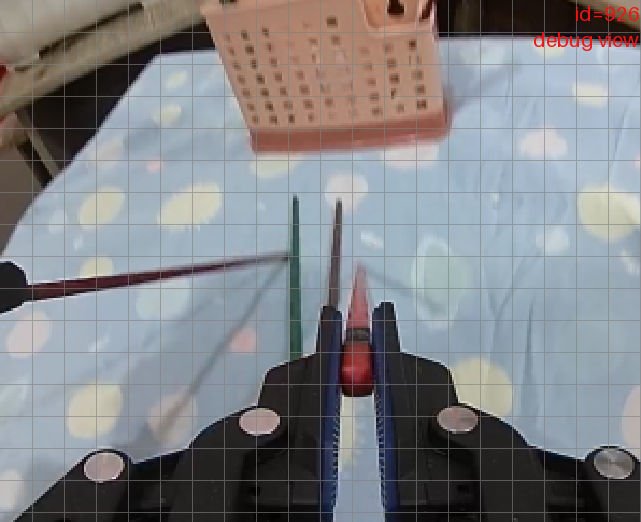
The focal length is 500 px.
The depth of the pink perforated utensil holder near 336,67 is 0.381 m.
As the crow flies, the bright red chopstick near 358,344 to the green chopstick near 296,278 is 0.233 m.
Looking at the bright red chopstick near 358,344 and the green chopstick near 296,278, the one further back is the green chopstick.
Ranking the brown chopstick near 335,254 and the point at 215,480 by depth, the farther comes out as the brown chopstick near 335,254.
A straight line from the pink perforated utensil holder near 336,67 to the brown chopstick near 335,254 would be 0.151 m long.
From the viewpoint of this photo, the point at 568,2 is 0.551 m away.
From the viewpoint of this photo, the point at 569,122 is 0.378 m away.
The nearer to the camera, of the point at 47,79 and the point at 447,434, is the point at 447,434.
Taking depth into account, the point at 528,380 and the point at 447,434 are 0.210 m apart.
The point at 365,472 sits 0.251 m from the camera.
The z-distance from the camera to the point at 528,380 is 0.257 m.
